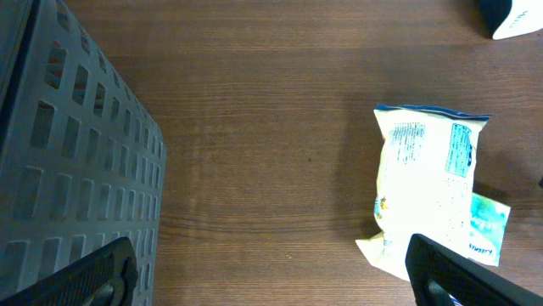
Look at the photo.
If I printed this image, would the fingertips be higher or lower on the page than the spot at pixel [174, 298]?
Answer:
Higher.
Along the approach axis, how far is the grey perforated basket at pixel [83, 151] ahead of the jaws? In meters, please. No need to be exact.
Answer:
Around 0.09 m.
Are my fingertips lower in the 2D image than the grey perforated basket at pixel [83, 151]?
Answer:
Yes.
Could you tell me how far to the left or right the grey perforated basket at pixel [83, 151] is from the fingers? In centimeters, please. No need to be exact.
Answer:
Left 13 cm.
